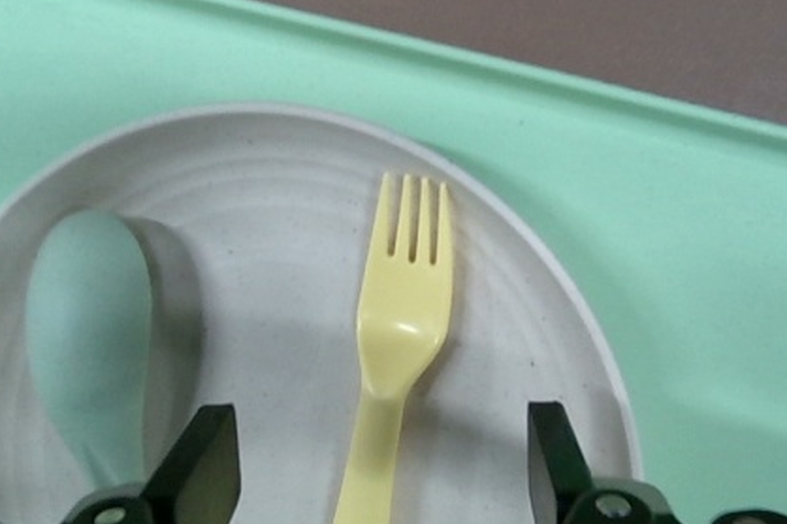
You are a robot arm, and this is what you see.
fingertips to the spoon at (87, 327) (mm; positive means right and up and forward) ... -78, 16, 28
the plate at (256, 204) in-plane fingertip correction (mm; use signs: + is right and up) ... -38, 44
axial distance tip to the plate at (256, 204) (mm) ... 49
